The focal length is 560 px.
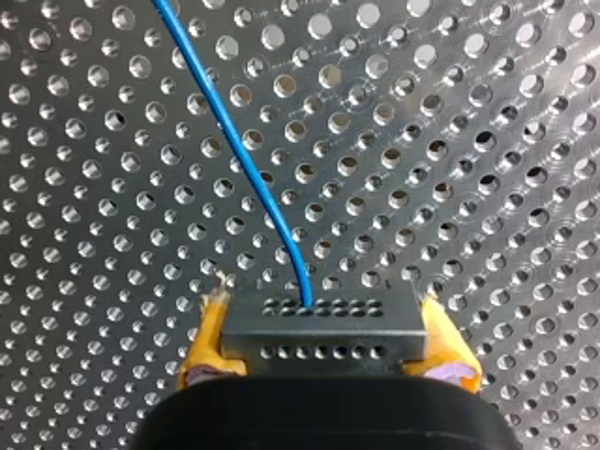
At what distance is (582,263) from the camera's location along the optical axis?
26.3cm

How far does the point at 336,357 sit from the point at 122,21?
189 mm

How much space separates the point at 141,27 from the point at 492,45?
145mm

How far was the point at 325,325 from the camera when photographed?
0.375ft

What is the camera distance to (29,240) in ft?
0.983

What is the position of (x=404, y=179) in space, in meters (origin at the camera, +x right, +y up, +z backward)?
(0.047, 0.021, -0.256)

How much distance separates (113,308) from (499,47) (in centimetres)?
23.3

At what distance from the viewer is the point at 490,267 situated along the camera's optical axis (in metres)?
0.272

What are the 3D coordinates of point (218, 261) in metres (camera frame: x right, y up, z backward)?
(-0.041, -0.019, -0.287)

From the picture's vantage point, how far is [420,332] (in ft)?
0.367

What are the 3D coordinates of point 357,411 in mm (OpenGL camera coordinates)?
(8, -27, -80)

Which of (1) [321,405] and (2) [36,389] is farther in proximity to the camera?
(2) [36,389]

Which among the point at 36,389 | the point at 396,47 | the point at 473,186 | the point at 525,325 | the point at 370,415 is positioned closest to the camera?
the point at 370,415

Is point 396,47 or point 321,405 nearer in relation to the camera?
point 321,405

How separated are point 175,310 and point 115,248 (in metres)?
0.045

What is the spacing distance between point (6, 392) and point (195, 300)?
14.5 cm

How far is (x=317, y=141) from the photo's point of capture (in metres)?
0.254

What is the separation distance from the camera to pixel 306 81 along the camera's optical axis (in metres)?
0.244

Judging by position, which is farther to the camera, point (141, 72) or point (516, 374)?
point (516, 374)

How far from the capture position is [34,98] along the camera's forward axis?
263 mm

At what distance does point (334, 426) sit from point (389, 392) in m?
0.011

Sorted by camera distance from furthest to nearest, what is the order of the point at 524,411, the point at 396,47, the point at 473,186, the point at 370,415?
the point at 524,411
the point at 473,186
the point at 396,47
the point at 370,415

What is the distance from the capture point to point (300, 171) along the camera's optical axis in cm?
26.5
